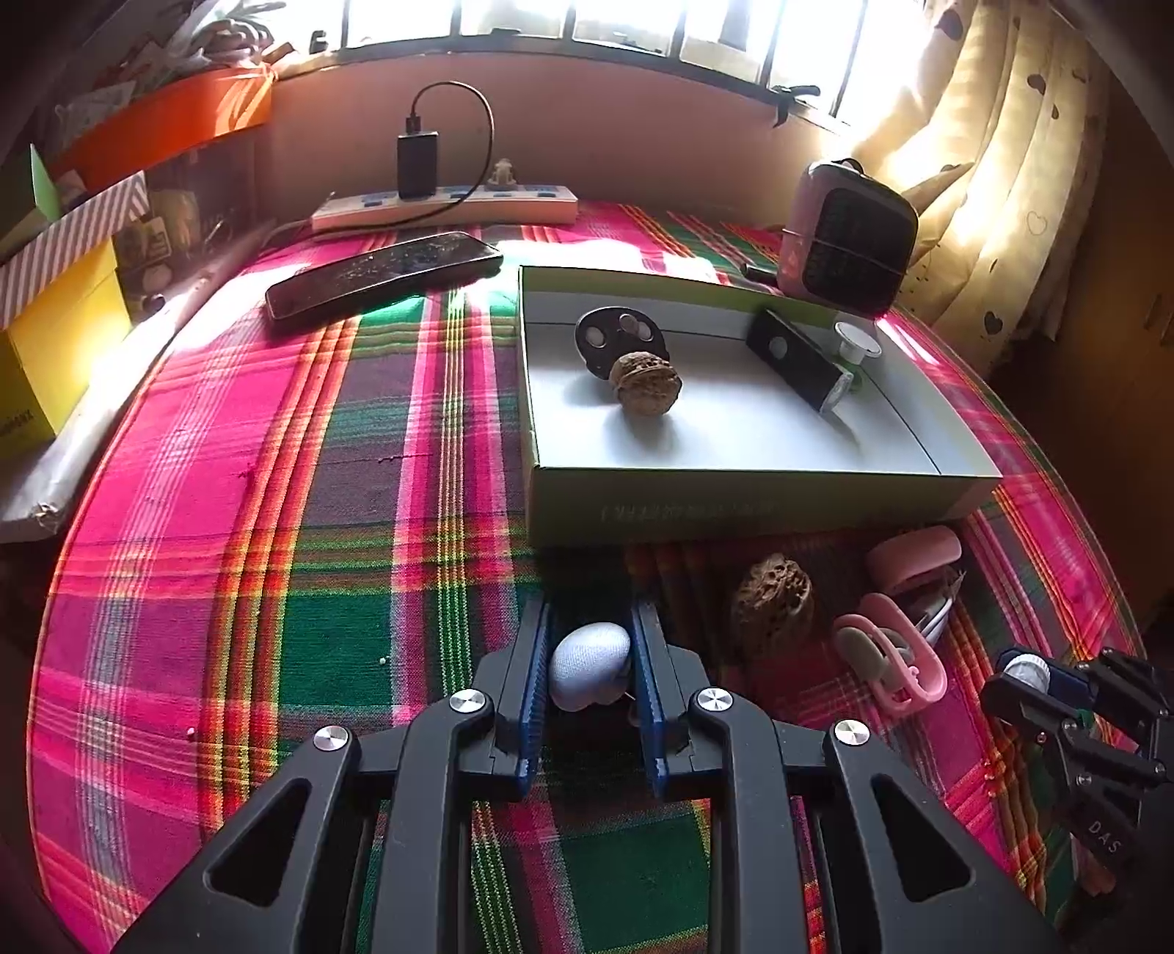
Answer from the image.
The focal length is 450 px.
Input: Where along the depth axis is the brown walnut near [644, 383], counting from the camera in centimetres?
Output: 17.5 cm
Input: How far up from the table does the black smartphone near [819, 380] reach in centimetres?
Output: 2.9 cm
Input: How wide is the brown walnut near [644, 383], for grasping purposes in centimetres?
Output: 2.9 cm
